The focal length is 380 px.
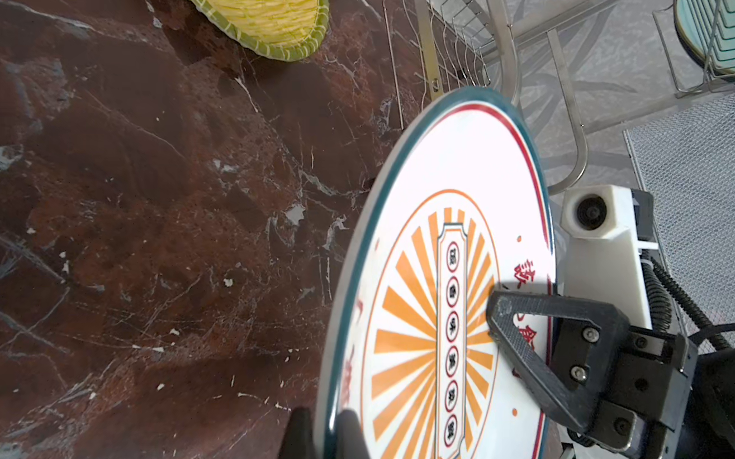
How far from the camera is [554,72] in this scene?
77.2 cm

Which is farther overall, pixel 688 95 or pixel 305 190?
pixel 688 95

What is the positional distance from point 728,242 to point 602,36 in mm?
385

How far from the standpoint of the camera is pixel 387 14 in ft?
1.617

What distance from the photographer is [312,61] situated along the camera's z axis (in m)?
0.342

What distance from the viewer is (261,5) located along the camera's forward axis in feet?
0.945

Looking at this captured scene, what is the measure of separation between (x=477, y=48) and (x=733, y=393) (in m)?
0.705

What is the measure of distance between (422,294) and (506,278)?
0.079 meters

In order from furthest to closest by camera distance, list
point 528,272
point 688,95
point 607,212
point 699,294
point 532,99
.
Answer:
point 532,99 → point 699,294 → point 688,95 → point 607,212 → point 528,272

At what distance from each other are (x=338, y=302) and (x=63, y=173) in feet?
0.557

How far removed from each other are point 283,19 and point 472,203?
0.232 meters

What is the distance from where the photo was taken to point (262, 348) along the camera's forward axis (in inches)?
9.49

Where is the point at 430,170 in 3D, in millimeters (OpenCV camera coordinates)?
(23, -21, 140)

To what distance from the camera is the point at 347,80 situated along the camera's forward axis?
15.05 inches

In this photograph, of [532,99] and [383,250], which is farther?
[532,99]

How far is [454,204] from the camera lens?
0.160 m

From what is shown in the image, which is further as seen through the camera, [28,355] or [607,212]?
[607,212]

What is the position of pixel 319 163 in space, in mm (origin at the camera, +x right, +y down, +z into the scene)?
(-43, -54, 323)

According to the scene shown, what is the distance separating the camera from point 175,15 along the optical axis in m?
0.235

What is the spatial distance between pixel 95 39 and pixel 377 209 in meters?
0.204

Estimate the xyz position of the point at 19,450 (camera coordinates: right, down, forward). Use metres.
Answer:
(-0.139, 0.083, 0.141)

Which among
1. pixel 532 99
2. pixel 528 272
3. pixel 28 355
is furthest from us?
pixel 532 99

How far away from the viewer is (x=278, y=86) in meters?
0.300
